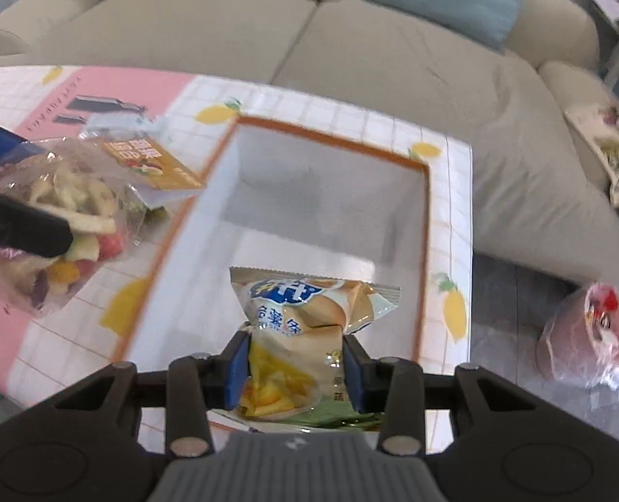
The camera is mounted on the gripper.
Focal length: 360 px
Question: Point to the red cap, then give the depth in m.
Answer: not in view

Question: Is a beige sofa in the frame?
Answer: yes

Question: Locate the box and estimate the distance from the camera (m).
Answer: [326, 202], 0.456 m

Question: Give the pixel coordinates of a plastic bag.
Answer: [587, 337]

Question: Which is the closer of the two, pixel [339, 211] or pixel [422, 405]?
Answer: pixel [422, 405]

